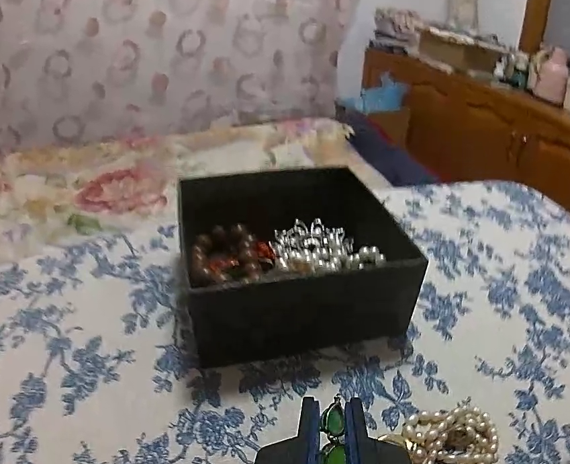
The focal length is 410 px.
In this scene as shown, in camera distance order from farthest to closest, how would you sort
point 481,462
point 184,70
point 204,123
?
point 204,123 > point 184,70 > point 481,462

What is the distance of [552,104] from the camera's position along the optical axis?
4.569 feet

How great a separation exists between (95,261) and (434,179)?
102.2 cm

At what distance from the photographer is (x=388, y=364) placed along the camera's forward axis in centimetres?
22.1

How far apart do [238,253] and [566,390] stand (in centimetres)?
24.3

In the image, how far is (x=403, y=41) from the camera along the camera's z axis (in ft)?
6.418

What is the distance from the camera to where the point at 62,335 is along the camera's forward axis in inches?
9.22

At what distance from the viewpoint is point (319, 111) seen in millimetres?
2244

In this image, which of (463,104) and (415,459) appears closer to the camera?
(415,459)

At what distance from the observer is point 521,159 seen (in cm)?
135.7

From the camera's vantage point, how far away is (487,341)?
23.6 centimetres

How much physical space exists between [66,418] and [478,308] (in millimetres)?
271

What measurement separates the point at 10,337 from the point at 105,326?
0.074m

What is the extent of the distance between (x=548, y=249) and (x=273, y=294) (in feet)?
0.966

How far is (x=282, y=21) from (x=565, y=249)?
6.390 feet

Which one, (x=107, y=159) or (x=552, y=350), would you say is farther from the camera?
(x=107, y=159)

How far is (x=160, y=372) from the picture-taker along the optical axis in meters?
0.213

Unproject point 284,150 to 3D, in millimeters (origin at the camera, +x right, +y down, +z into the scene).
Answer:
(-5, -254, 1269)

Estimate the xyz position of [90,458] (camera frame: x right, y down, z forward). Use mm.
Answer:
(-99, 104, 164)

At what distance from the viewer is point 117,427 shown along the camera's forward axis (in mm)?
181

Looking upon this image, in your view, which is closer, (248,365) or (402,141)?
(248,365)

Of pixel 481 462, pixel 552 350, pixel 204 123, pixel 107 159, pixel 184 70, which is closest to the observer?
pixel 481 462

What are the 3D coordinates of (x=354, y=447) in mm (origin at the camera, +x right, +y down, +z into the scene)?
(16, 52, 90)
